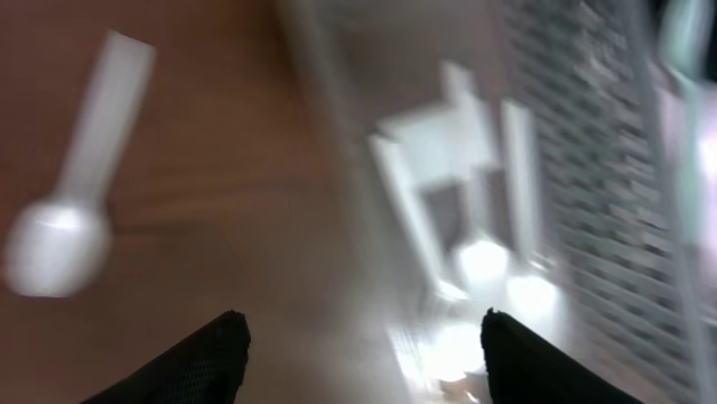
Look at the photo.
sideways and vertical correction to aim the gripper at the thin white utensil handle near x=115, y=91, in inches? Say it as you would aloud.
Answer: six inches to the left / one inch up
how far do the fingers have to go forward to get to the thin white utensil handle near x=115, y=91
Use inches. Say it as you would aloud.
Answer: six inches
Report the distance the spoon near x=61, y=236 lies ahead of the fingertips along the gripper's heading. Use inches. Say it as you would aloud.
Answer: five inches
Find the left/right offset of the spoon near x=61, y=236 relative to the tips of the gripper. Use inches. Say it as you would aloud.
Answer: seven inches to the left
